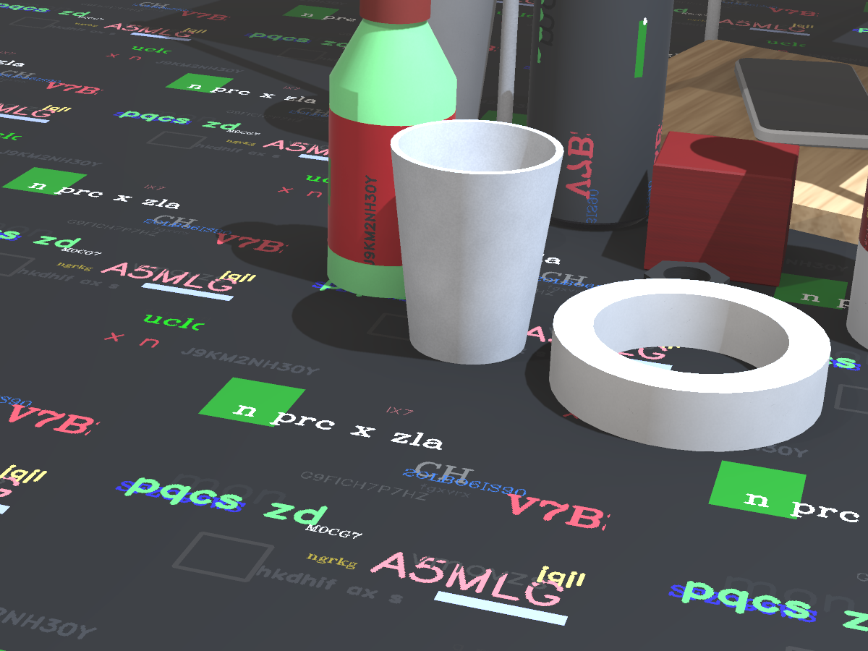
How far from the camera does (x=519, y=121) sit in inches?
39.01

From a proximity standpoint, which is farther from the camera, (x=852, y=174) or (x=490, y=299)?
(x=852, y=174)

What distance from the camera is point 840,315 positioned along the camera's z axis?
75.0 centimetres

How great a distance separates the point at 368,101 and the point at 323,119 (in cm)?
26.9

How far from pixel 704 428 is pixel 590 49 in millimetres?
238

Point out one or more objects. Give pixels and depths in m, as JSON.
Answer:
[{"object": "cup", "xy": [472, 233], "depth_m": 0.660}]

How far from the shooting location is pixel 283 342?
70.4cm

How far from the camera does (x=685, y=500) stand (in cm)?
59.7

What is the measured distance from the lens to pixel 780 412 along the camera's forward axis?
63.3 cm

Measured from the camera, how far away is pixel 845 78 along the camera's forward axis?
1021mm

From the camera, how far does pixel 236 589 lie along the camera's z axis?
0.536 meters

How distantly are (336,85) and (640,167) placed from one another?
0.574ft

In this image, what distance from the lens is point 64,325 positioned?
71.2 cm

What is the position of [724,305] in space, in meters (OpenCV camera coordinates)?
(0.118, -0.008, 0.701)

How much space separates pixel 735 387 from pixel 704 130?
1.135 feet

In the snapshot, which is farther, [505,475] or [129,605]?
[505,475]

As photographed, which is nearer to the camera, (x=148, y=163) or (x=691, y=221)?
(x=691, y=221)

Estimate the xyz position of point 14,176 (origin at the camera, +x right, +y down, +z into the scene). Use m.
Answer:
(-0.214, -0.076, 0.875)
